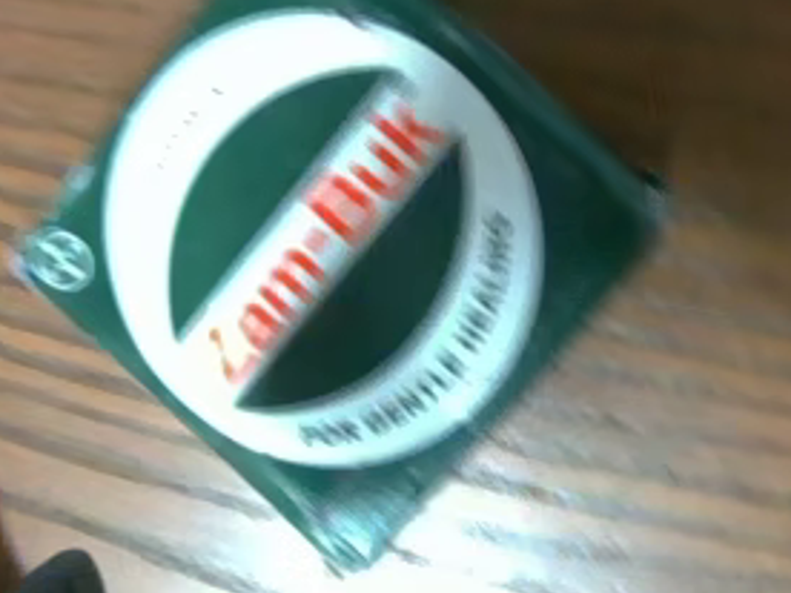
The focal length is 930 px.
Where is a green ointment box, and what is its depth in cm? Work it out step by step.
Pixel: (342, 230)
Edge pixels: (170, 406), (491, 43)
Apparent span = √((491 − 170)² + (406 − 43)²) = 485 px
Physical span ≈ 6.0 cm
Depth = focal length × physical span / apparent span = 930 × 6.0 / 485 = 11.5 cm
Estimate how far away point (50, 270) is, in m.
0.119
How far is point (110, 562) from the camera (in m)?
0.155
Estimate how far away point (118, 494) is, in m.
0.153
